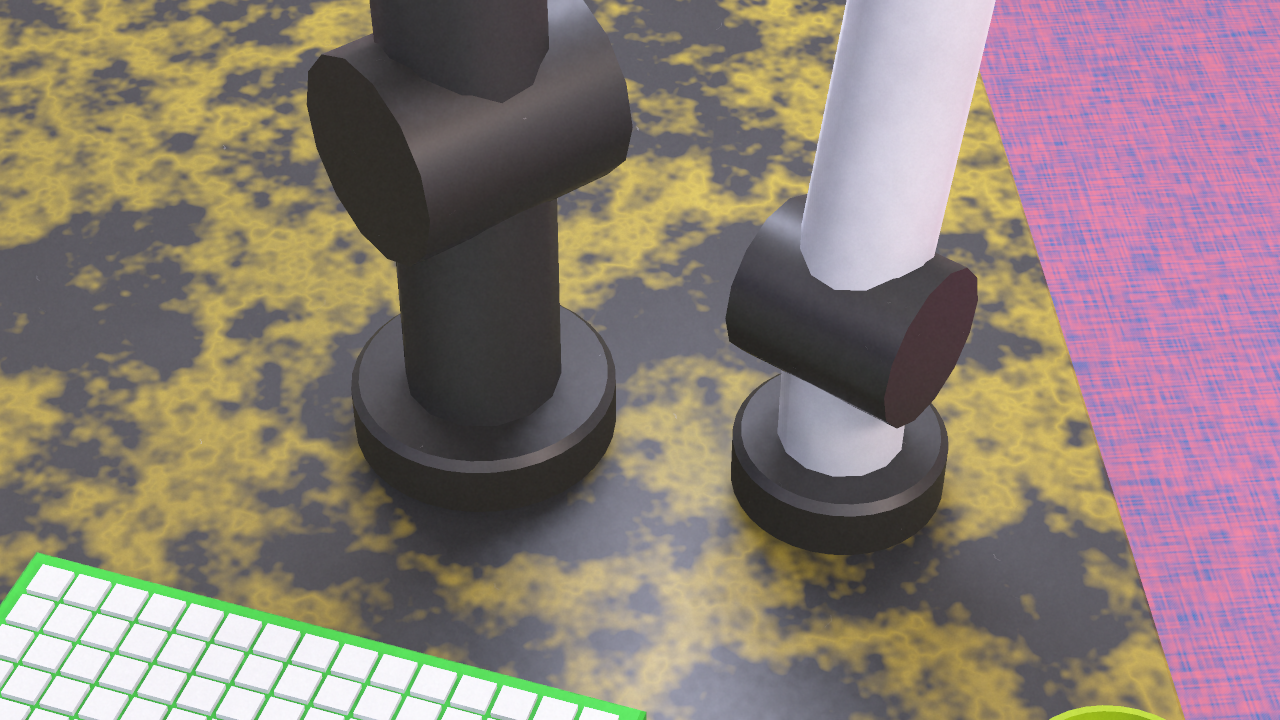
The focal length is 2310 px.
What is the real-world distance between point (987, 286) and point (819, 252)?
0.248 m

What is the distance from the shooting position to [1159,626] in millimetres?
1871

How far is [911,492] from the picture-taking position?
1086 millimetres

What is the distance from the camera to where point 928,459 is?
1099 millimetres

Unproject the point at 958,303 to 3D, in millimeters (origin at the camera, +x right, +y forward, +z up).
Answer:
(144, 1043, 26)

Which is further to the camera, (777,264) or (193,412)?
(193,412)

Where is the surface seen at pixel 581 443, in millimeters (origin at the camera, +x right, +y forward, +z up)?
(-28, 1115, -40)

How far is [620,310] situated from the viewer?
4.027ft

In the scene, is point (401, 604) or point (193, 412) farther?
point (193, 412)

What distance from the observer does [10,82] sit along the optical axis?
137.2 cm

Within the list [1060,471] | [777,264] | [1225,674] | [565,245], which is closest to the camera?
[777,264]

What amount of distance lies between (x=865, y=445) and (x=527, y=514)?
0.169 m

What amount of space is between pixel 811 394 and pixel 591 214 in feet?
0.872

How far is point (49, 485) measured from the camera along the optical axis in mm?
1132

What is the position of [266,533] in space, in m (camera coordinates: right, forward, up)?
(-0.180, 1.110, -0.083)

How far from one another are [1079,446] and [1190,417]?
930mm

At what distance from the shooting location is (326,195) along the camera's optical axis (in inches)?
51.03

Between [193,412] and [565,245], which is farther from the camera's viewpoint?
[565,245]

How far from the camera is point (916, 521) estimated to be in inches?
43.30

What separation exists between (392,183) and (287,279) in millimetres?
264

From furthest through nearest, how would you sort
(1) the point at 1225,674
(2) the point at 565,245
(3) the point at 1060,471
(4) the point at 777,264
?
(1) the point at 1225,674, (2) the point at 565,245, (3) the point at 1060,471, (4) the point at 777,264

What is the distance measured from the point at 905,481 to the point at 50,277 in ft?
1.577

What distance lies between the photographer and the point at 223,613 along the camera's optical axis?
1.052 metres
